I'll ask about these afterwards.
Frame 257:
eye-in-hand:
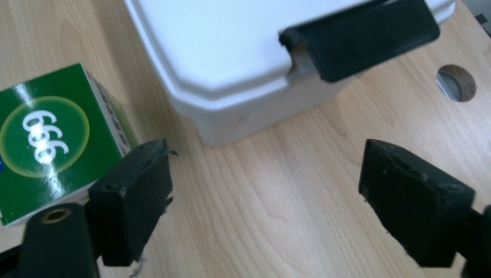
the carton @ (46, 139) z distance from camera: 6 in.
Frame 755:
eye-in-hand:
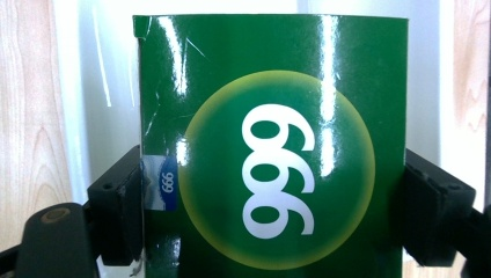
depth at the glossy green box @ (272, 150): 3 in.
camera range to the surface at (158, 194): 3 in.
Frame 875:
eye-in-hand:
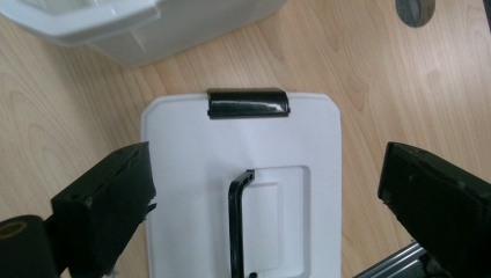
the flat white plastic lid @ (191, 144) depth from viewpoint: 9 in.
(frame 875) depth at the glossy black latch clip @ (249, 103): 8 in.
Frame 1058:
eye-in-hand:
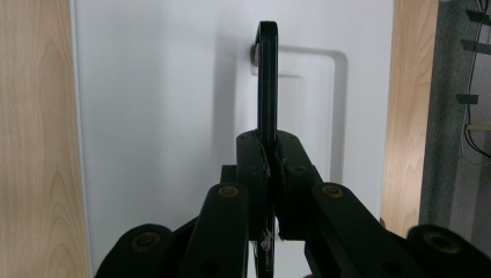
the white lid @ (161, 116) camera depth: 11 in.
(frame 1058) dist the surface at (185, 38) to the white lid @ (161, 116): 3 in.
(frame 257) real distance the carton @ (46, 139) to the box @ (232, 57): 5 in.
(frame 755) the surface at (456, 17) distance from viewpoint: 11 in.
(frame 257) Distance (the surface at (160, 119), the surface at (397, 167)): 9 in.
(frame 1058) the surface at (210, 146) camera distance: 11 in.
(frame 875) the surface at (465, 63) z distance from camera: 11 in.
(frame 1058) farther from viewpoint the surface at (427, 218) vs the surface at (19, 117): The surface at (427, 218).
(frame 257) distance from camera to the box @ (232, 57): 4 in.
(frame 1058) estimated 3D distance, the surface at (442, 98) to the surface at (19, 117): 57 in.
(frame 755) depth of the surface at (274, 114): 3 in.
